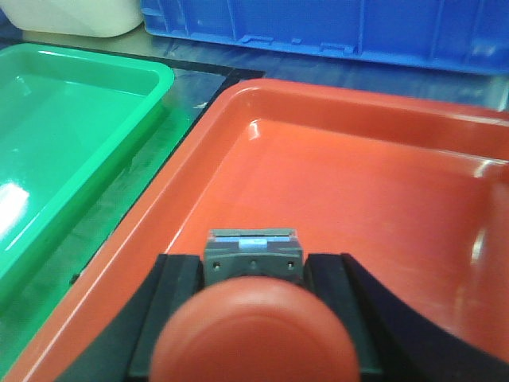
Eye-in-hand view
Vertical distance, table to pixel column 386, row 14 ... 4.9 cm
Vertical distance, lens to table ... 23.3 cm
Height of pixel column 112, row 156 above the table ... 2.4 cm
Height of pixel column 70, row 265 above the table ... 0.0 cm
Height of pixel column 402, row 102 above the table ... 3.1 cm
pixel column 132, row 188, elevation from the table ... 0.0 cm
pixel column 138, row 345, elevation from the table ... 15.7 cm
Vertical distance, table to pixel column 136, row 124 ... 2.9 cm
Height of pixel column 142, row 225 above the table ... 2.7 cm
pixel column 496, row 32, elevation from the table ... 4.2 cm
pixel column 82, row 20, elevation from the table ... 2.9 cm
